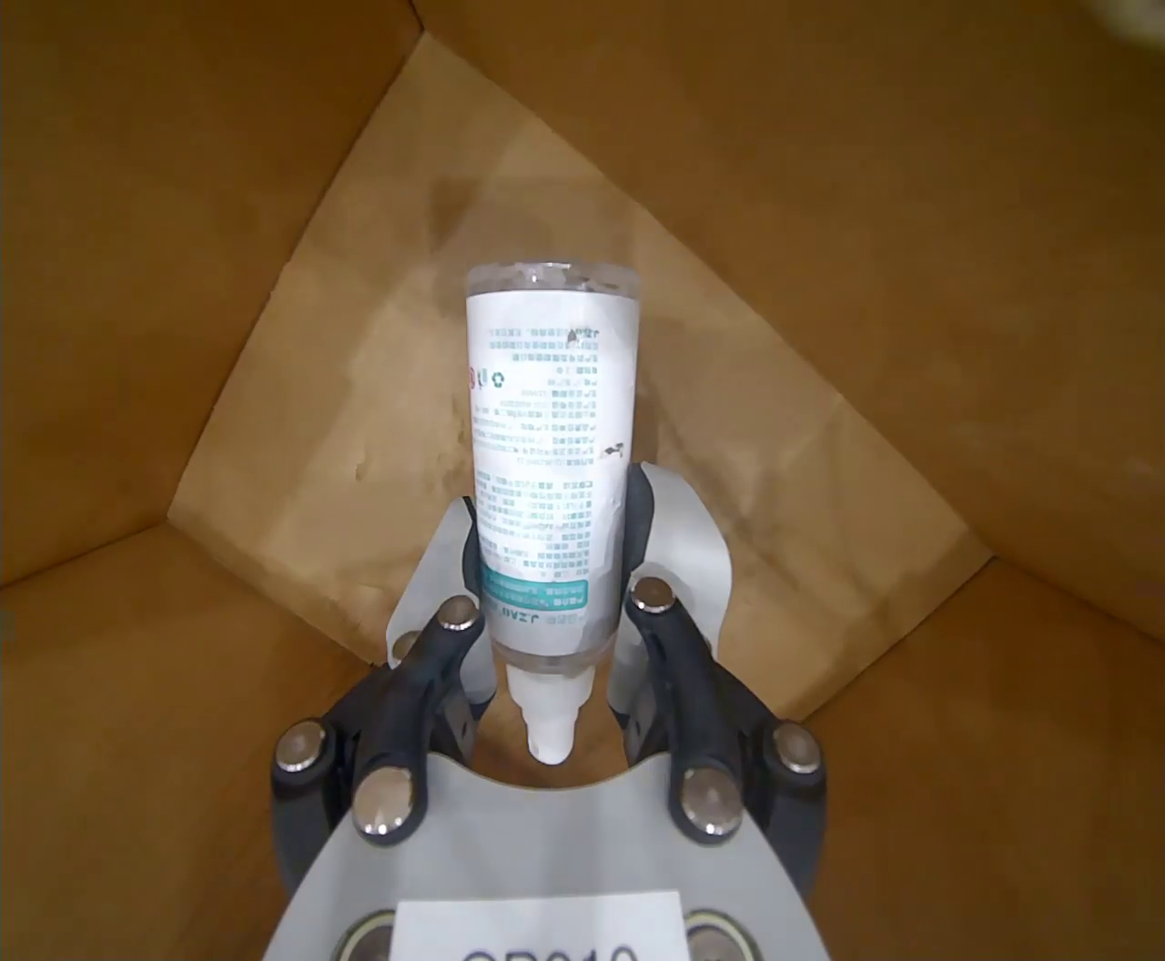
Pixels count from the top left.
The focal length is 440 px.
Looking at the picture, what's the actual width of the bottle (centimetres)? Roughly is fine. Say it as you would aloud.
three centimetres

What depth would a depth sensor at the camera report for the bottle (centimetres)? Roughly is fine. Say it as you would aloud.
eight centimetres

